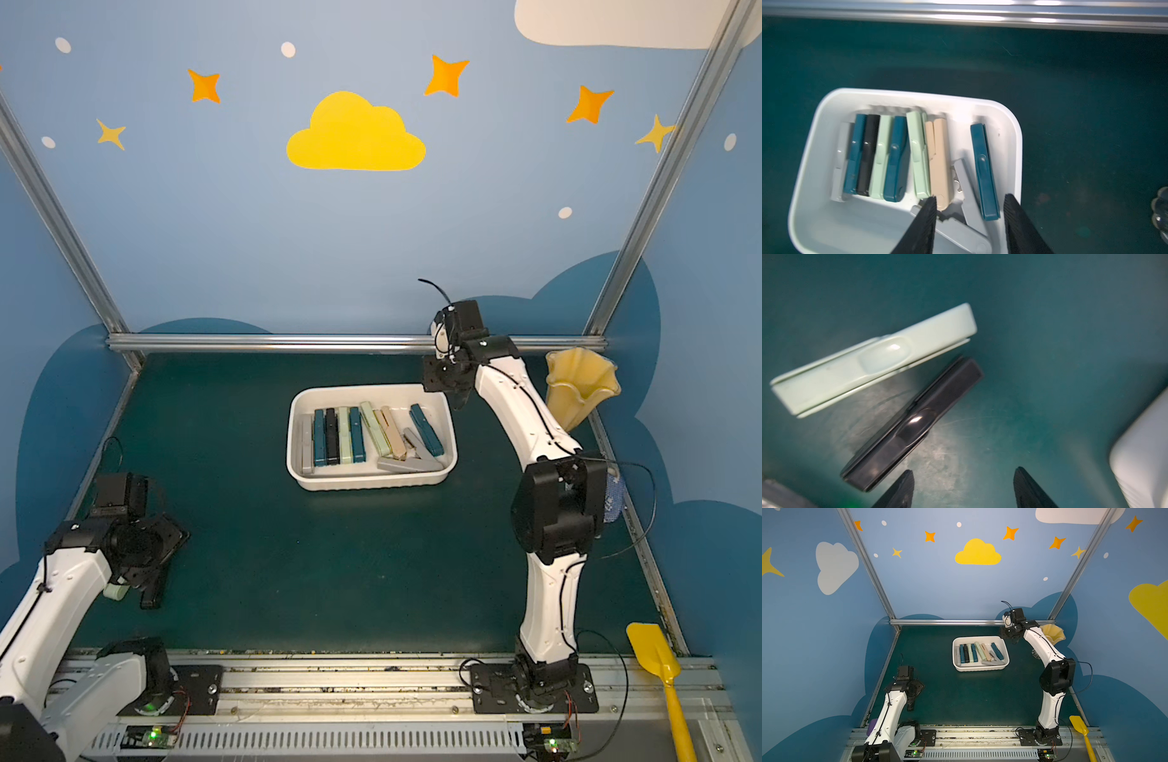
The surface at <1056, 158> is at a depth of 26 centimetres.
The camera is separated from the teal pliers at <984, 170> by 25 centimetres.
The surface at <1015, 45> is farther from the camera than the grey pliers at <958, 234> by 5 centimetres.
